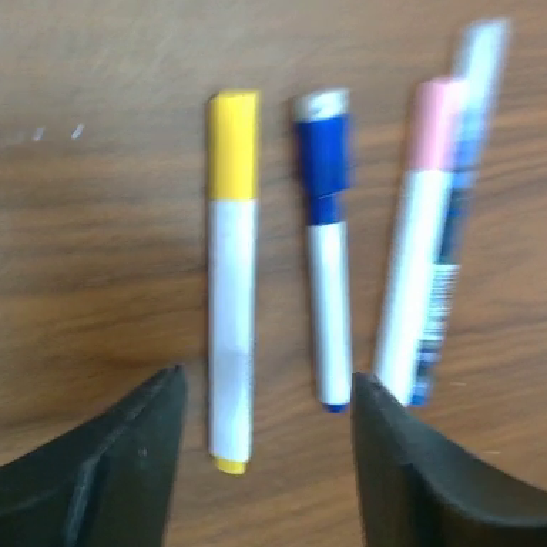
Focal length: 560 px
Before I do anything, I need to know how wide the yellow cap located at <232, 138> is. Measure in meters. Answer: About 0.014 meters
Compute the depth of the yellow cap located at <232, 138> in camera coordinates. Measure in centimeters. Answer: About 15.8 centimeters
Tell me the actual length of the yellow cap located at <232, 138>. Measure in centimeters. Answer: About 3.0 centimeters
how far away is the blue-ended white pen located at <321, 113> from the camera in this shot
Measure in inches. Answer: About 6.5 inches
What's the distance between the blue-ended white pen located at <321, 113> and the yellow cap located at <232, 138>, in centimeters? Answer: About 2.8 centimeters
